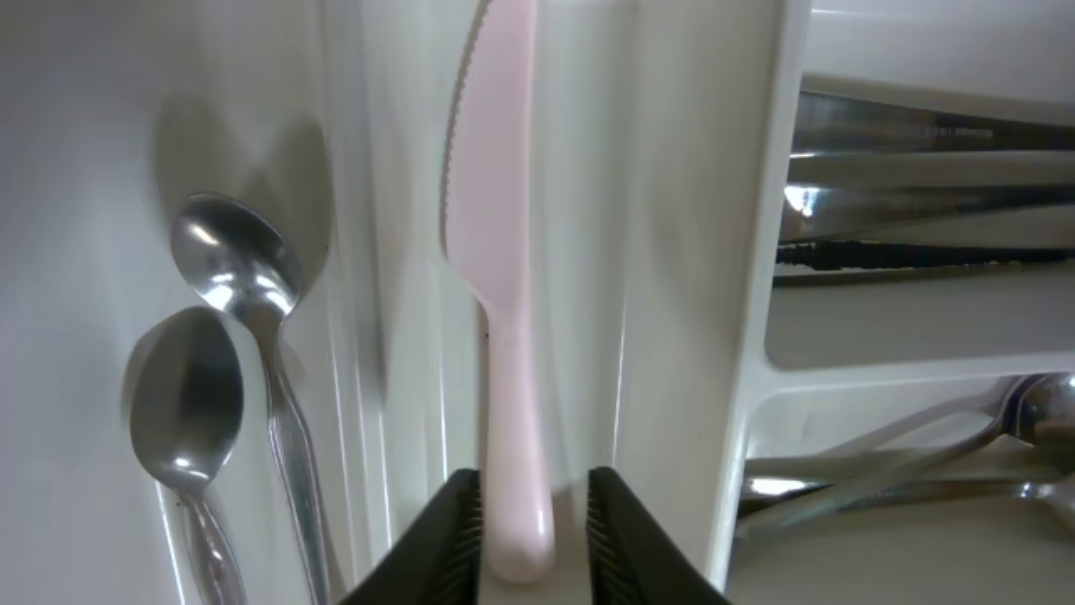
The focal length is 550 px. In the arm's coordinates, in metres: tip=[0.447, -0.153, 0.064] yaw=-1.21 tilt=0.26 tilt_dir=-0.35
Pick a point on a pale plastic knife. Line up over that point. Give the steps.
Pale plastic knife: at (487, 158)
Going straight down, the gripper lands at: (495, 359)
Error right in the picture ≈ -0.002 m
Error up in the picture ≈ 0.057 m
Picture right, in the arm's axes = (cos(yaw), sin(yaw)) = (cos(-1.21), sin(-1.21)) = (0.353, -0.936)
Picture up, in the arm's axes = (-sin(yaw), cos(yaw)) = (0.936, 0.353)
Move = error right × picture right + error up × picture up = -0.002 × (0.353, -0.936) + 0.057 × (0.936, 0.353) = (0.053, 0.022) m
New position = tip + move = (0.447, -0.153) + (0.053, 0.022) = (0.500, -0.131) m
Distance to move = √(0.053² + 0.022²) = 0.057 m
Lined up already (within 0.02 m)? 0.057 ≥ 0.02, so no
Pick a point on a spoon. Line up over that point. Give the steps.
Spoon: at (188, 387)
Going straight down, the gripper lands at: (495, 359)
Error right in the picture ≈ -0.079 m
Error up in the picture ≈ -0.001 m
Picture right, in the arm's axes = (cos(yaw), sin(yaw)) = (cos(-1.21), sin(-1.21)) = (0.353, -0.936)
Picture up, in the arm's axes = (-sin(yaw), cos(yaw)) = (0.936, 0.353)
Move = error right × picture right + error up × picture up = -0.079 × (0.353, -0.936) + (-0.001) × (0.936, 0.353) = (-0.029, 0.074) m
New position = tip + move = (0.447, -0.153) + (-0.029, 0.074) = (0.418, -0.079) m
Distance to move = √((-0.029)² + 0.074²) = 0.079 m
Lined up already (within 0.02 m)? 0.079 ≥ 0.02, so no
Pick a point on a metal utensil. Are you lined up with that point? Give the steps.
Metal utensil: at (830, 498)
Going straight down, the gripper lands at: (495, 359)
Error right in the picture ≈ 0.118 m
Error up in the picture ≈ -0.056 m
Picture right, in the arm's axes = (cos(yaw), sin(yaw)) = (cos(-1.21), sin(-1.21)) = (0.353, -0.936)
Picture up, in the arm's axes = (-sin(yaw), cos(yaw)) = (0.936, 0.353)
Move = error right × picture right + error up × picture up = 0.118 × (0.353, -0.936) + (-0.056) × (0.936, 0.353) = (-0.011, -0.130) m
New position = tip + move = (0.447, -0.153) + (-0.011, -0.130) = (0.436, -0.283) m
Distance to move = √((-0.011)² + (-0.130)²) = 0.130 m
Lined up (within 0.02 m)? 0.130 ≥ 0.02, so no
